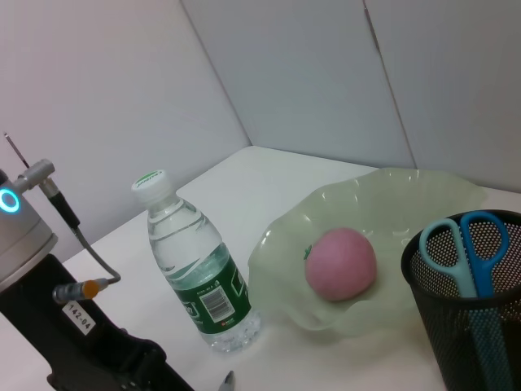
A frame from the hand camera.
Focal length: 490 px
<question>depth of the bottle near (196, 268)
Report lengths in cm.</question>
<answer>41.8</answer>
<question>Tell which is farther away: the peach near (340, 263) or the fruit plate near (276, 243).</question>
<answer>fruit plate</answer>
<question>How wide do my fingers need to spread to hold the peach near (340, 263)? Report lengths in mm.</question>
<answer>66</answer>
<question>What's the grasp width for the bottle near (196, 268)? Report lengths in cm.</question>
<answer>5.8</answer>
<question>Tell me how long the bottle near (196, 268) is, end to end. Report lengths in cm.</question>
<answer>18.1</answer>
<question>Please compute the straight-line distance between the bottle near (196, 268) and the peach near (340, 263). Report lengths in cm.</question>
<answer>12.4</answer>
